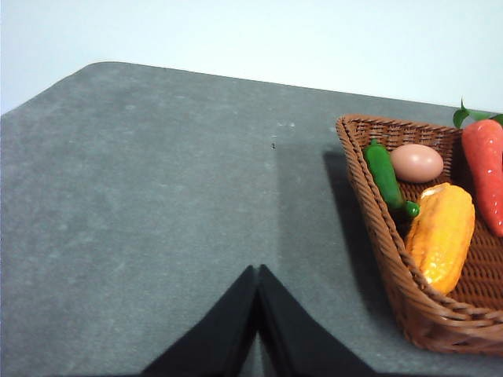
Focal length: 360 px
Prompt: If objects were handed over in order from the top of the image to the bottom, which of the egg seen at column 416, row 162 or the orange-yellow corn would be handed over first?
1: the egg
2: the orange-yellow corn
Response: 1

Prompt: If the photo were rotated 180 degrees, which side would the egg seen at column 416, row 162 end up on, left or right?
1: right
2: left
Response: 2

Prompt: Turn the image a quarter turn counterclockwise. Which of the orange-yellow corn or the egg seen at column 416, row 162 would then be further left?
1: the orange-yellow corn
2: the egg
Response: 2

